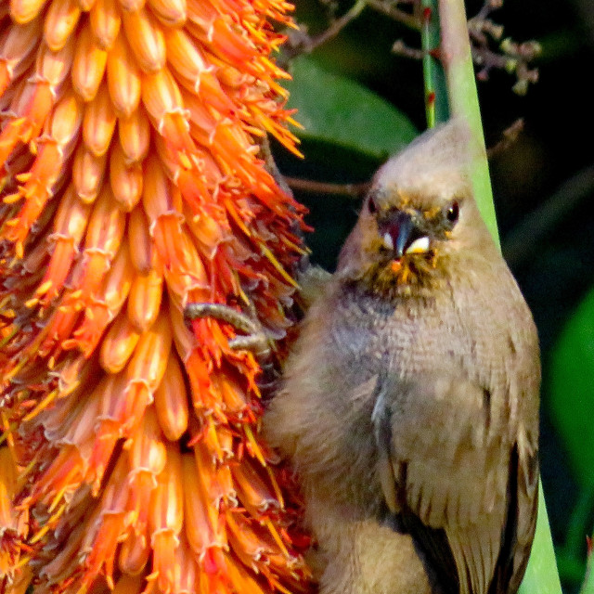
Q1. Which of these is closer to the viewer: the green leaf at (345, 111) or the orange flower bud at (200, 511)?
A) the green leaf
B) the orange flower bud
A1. B

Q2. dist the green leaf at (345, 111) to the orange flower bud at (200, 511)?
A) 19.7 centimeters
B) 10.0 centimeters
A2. A

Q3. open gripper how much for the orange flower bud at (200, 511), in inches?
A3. 0.3 inches

